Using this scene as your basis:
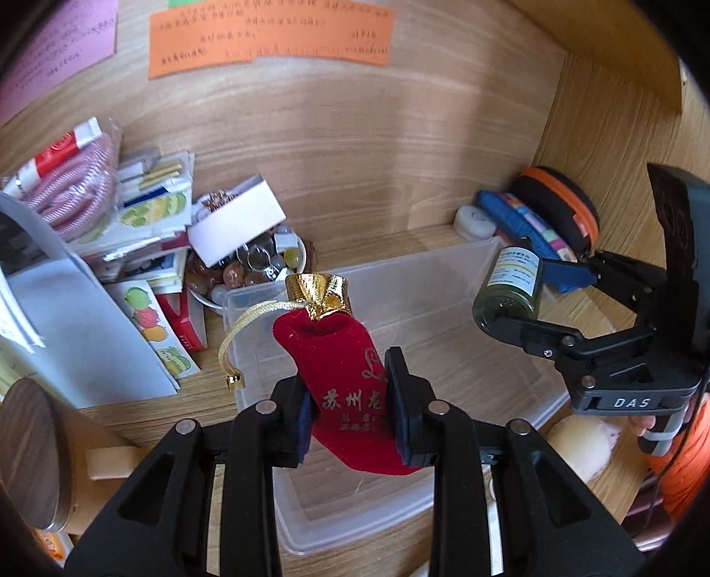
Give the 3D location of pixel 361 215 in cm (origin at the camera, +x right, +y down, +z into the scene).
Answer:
(0.8, -8.6, 31.6)

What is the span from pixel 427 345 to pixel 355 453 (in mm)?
173

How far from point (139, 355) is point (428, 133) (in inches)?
13.78

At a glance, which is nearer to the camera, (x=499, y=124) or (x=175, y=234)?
(x=175, y=234)

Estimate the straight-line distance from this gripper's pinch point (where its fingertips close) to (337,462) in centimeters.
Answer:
10.0

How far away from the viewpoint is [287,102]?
18.9 centimetres

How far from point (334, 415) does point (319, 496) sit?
122 mm

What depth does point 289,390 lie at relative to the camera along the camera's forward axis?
3.43 inches

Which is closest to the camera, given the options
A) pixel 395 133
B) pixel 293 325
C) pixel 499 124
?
pixel 293 325

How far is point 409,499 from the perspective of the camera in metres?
0.150

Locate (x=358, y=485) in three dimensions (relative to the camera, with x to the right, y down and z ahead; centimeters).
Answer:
(0.3, 14.1, 15.7)

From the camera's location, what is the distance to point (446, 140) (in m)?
0.284

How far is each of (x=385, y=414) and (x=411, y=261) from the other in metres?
0.144

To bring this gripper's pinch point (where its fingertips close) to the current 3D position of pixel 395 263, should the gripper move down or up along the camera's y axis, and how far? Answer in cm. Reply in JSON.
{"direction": "up", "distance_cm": 5.3}

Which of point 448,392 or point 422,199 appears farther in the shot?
point 422,199

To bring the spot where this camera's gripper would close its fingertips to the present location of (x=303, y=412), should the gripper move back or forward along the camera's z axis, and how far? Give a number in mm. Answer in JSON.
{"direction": "back", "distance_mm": 52}

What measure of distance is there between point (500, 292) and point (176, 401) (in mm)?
249

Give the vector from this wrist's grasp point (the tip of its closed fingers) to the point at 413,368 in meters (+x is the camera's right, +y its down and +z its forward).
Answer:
(0.052, 0.037, 0.097)

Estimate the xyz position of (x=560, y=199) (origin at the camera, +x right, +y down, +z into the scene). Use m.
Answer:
(0.289, -0.123, 0.289)

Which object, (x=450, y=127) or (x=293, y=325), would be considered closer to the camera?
(x=293, y=325)

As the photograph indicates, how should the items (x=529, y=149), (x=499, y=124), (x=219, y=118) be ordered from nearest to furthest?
(x=219, y=118), (x=499, y=124), (x=529, y=149)

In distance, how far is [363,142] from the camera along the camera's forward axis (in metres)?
0.249

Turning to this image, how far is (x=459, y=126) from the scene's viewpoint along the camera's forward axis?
0.275 meters

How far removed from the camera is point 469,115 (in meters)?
0.266

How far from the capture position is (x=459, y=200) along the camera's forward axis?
14.61 inches

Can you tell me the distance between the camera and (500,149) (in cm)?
32.5

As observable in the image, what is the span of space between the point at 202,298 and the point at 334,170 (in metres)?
0.177
